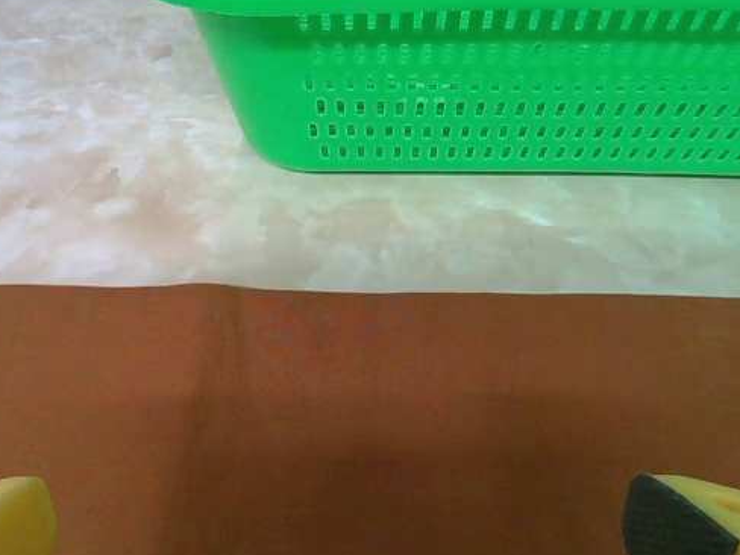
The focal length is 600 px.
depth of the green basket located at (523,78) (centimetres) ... 21
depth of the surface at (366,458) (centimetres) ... 18
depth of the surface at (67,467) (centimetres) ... 17
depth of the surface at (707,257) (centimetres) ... 24
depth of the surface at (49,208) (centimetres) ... 25
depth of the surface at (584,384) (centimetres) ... 19
